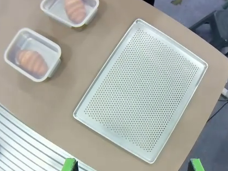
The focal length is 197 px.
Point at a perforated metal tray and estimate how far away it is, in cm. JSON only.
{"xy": [142, 88], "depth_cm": 64.7}
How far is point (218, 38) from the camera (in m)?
1.220
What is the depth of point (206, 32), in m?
1.576
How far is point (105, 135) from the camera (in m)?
0.622
